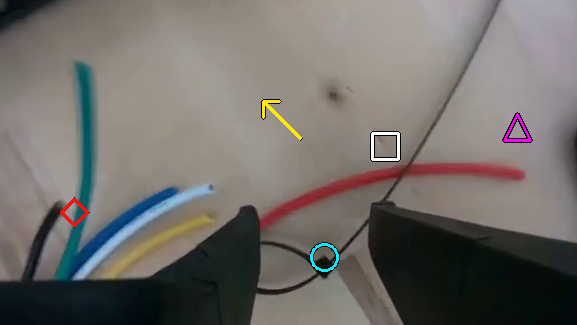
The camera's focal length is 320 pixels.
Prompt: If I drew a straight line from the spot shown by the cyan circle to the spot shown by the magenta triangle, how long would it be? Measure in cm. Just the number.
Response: 9.1

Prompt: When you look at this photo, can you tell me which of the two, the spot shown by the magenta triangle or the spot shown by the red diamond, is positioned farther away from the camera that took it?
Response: spot shown by the red diamond

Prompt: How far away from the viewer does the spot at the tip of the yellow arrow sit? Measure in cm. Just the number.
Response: 13.4

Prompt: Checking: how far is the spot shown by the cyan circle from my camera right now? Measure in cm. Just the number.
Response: 13.2

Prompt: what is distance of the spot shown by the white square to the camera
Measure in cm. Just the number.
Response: 12.9

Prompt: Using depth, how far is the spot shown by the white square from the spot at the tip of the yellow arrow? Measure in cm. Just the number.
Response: 5.3

